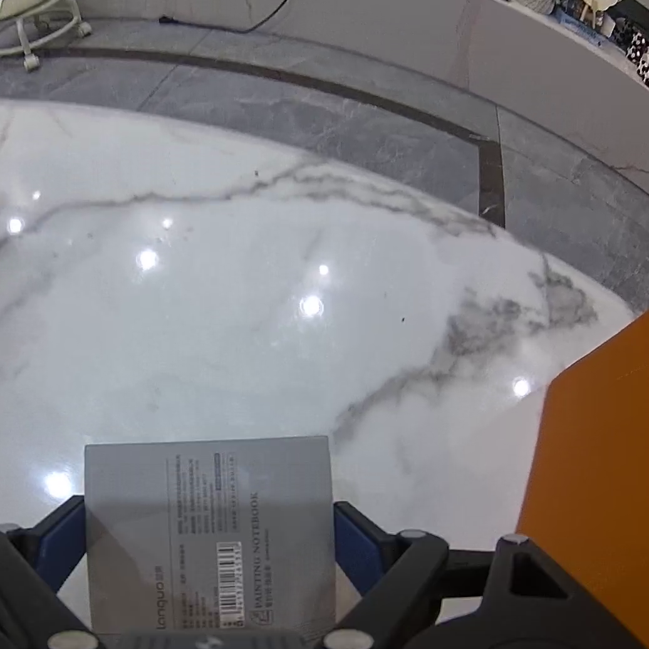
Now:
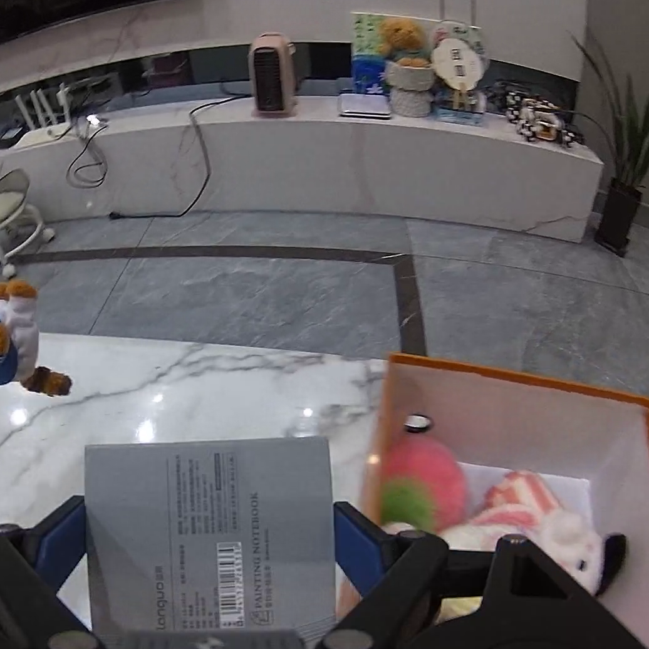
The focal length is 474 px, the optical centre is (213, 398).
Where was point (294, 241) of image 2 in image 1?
[373, 88]
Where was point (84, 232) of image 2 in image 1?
[127, 31]
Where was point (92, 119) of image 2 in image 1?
out of view
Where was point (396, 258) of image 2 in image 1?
[483, 141]
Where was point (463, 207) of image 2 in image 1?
[561, 117]
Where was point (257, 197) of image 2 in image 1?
[338, 33]
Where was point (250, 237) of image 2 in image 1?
[323, 71]
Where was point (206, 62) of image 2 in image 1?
out of view
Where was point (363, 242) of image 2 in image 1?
[449, 113]
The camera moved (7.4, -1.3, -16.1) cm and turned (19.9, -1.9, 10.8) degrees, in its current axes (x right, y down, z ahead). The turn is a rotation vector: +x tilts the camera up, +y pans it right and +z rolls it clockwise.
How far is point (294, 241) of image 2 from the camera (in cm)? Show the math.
Match in image 1: (373, 88)
Lens distortion: too large to triangulate
Depth by eye ~ 124.0 cm
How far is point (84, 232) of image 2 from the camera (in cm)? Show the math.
Match in image 1: (127, 31)
Lens distortion: too large to triangulate
Depth by eye ~ 145.7 cm
